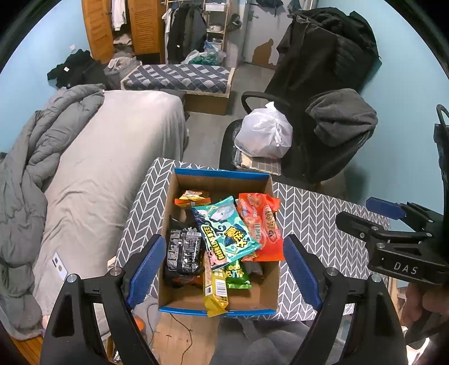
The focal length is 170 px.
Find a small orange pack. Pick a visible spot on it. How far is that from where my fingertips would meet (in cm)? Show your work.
Where the fingertips would meet: at (223, 233), depth ≈ 13.1 cm
Small orange pack: at (256, 208), depth ≈ 33.9 cm
Forward = object depth − fingertip depth = 33.9 − 13.1 = 20.8 cm
Right of the fingertips ≈ 6.6 cm
Down from the fingertips ≈ 0.4 cm
Straight-line distance = √(forward² + right² + down²) = √(20.8² + 6.6² + 0.4²) = 21.8 cm
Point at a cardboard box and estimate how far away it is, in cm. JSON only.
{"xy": [258, 301], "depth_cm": 35.0}
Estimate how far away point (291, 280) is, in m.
0.38
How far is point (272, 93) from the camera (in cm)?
109.8
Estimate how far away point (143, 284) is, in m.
0.08
